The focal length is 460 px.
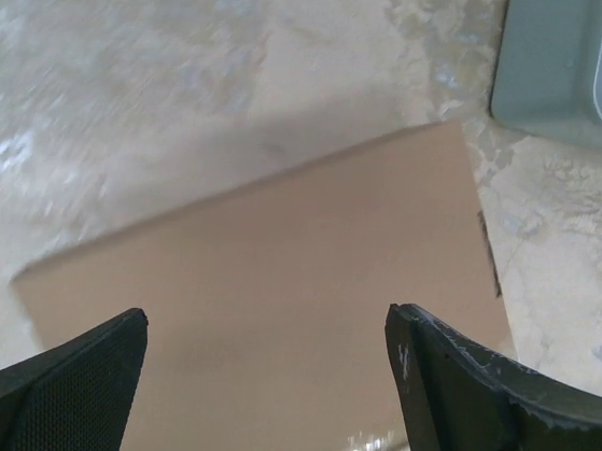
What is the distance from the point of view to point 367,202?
0.869 feet

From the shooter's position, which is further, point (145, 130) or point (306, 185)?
point (145, 130)

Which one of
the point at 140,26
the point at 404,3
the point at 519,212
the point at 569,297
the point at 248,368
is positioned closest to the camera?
the point at 248,368

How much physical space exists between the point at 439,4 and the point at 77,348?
33.8 cm

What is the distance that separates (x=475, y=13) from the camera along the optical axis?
34.9 centimetres

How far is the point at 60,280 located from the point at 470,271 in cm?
23.3

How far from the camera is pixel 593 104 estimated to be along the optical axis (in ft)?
0.837

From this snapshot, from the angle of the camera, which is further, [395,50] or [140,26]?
[395,50]

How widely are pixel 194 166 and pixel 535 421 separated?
0.846ft

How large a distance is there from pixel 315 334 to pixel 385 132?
6.14 inches

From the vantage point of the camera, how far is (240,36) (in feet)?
0.967

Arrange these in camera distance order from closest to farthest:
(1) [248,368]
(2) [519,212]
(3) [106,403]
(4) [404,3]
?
1. (3) [106,403]
2. (1) [248,368]
3. (4) [404,3]
4. (2) [519,212]

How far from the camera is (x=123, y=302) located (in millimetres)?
228

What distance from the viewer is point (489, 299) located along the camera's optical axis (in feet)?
0.982

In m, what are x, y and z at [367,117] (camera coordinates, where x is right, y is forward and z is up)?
(0.047, 0.329, 0.076)

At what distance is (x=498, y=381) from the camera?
0.086m

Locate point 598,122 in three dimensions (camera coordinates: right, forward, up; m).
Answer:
(0.169, 0.262, 0.059)

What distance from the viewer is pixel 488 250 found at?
0.296 metres

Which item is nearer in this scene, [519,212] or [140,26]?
[140,26]

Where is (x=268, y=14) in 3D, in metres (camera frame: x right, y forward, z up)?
(-0.021, 0.299, 0.136)

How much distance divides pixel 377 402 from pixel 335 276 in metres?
0.085

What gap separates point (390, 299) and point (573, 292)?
232mm

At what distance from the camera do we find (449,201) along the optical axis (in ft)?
0.928
